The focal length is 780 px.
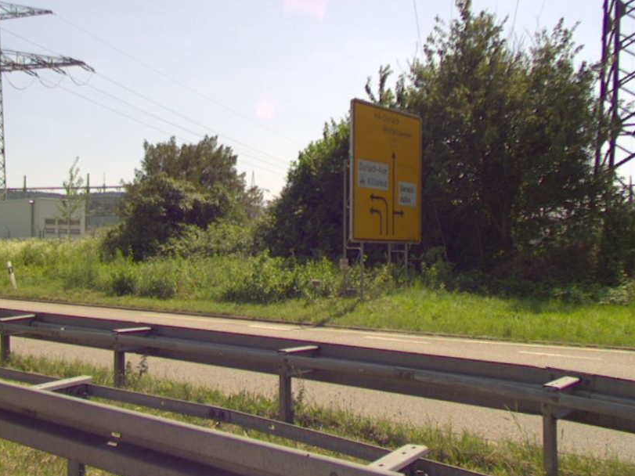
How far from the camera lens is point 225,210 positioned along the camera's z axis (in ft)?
116

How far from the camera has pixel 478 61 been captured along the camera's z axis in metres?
26.8

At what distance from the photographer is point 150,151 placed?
38.2 meters

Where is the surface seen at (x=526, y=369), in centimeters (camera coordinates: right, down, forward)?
(284, 177, 1135)

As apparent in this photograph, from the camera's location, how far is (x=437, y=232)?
88.1ft

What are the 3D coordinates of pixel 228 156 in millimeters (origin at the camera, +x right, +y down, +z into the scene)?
(-4641, -4071, 39760)

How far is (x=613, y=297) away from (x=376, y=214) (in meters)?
6.38

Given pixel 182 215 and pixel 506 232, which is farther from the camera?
pixel 182 215

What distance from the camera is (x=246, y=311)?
1963cm

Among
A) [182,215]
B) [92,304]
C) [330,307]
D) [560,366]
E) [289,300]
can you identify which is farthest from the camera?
[182,215]

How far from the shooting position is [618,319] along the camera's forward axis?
1813 cm

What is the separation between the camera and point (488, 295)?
870 inches

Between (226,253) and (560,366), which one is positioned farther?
(226,253)

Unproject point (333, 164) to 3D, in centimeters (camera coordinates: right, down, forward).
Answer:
(51, -256, 2849)

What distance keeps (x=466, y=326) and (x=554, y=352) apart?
2946 millimetres

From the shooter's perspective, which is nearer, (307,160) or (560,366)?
(560,366)

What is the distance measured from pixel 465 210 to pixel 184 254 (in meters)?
11.1

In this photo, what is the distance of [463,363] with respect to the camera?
39.0 feet

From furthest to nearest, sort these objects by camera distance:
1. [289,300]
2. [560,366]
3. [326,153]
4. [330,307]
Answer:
[326,153] → [289,300] → [330,307] → [560,366]

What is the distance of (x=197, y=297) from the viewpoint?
21.6 metres

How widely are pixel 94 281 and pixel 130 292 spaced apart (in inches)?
80.0

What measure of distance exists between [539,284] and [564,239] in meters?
5.20

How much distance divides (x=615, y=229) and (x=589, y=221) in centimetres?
71
